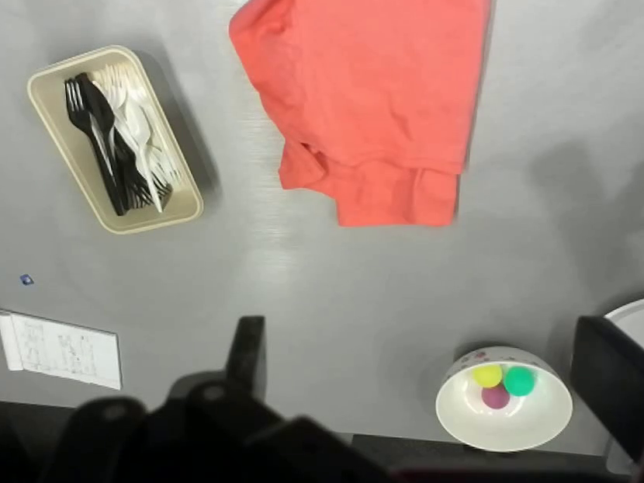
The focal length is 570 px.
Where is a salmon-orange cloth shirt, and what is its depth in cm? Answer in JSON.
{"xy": [361, 50], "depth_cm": 57.1}
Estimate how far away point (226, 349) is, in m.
0.906
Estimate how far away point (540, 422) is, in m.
0.829
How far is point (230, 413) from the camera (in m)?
0.109
